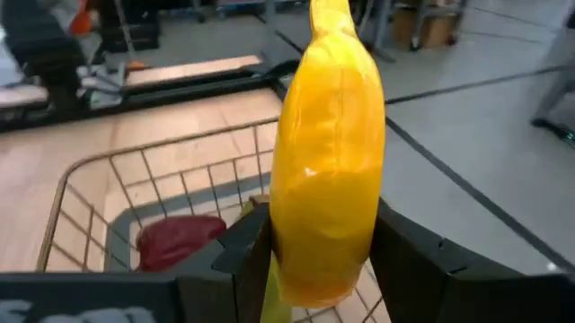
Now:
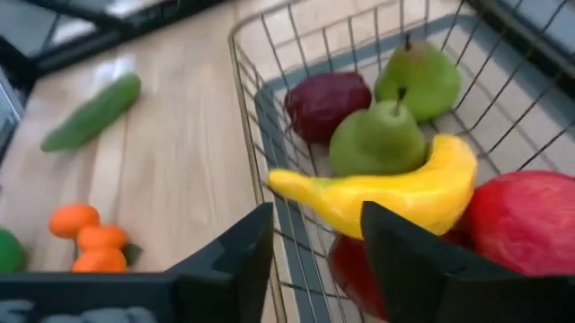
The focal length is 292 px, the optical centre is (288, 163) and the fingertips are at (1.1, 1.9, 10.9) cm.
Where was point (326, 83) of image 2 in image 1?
[182, 226]
